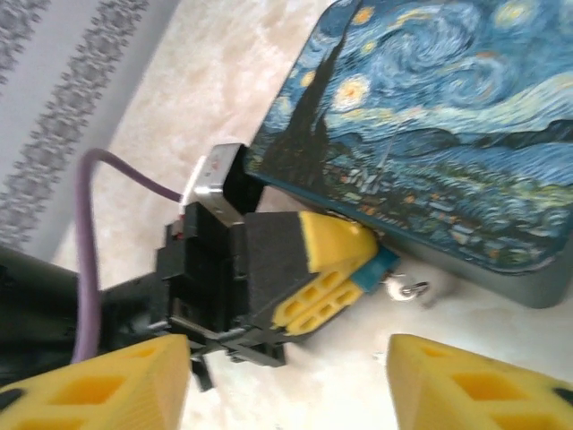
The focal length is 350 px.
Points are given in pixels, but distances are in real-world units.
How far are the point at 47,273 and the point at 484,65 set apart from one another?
0.22m

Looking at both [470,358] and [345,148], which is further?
[345,148]

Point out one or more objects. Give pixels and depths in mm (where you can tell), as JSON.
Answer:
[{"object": "small ring", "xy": [409, 288]}, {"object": "table", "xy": [260, 63], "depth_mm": 408}]

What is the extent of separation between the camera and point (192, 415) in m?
0.28

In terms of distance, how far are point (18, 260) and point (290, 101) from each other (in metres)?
0.17

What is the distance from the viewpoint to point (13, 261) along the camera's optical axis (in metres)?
0.16

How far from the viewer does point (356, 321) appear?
22.3 cm

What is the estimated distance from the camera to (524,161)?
123 mm

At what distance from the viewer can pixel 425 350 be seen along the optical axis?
8.0 centimetres

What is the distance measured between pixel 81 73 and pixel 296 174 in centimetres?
64.7

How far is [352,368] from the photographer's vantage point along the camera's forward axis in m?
0.21

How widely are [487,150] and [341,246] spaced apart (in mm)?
73

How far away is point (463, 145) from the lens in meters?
0.14

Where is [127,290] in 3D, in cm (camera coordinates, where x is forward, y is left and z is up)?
(20.1, 9.1, -4.1)

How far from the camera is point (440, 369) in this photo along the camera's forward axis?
2.79 inches

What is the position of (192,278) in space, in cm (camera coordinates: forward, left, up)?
(16.3, 4.4, -2.7)

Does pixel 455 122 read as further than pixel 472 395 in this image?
Yes

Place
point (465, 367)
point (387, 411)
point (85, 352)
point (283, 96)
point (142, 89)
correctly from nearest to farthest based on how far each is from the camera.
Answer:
point (465, 367) < point (85, 352) < point (387, 411) < point (283, 96) < point (142, 89)
